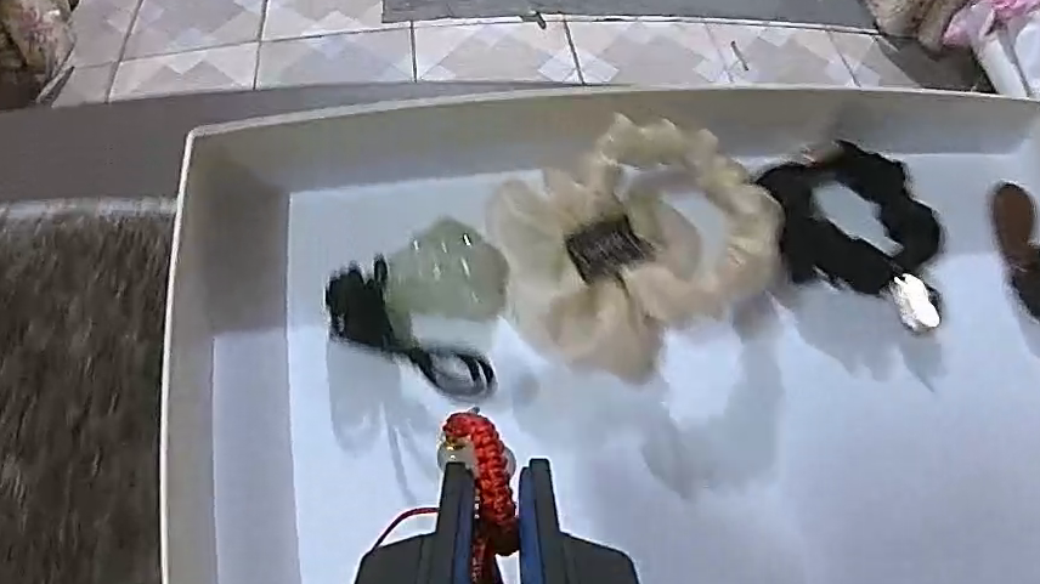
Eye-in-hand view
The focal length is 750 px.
A vertical line sweeps across the photo from right to left. Which does it reach last, the cream scrunchie @ column 605, row 324 or the black scrunchie @ column 814, row 248?
Answer: The cream scrunchie
Sweeping across the image from its right edge, which of the cream scrunchie @ column 605, row 324 or the black scrunchie @ column 814, row 248 would the gripper draw level with first?
Answer: The black scrunchie
Which direction of camera yaw, left or right, would bring the white tray @ column 835, row 489 closer to the middle of the image?
Answer: Right
Is a right pan the correct fix for the white tray @ column 835, row 489 being off-centre?
Answer: Yes
